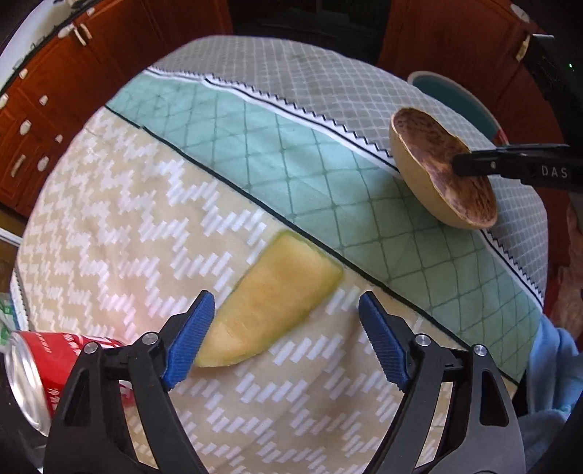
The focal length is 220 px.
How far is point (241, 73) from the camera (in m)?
0.17
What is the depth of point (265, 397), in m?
0.09
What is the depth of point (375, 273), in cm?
11.1
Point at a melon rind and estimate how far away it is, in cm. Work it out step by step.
Pixel: (269, 299)
Edge pixels: (233, 288), (288, 331)
Size in pixels = sqrt((288 - 233)**2 + (331 - 288)**2) = 70 px
Physical size ~ 3.5 cm
Distance from the camera = focal length * physical size / size in pixels = 220 * 3.5 / 70 = 11.0 cm
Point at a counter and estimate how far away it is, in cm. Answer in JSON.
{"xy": [127, 218], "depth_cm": 13.0}
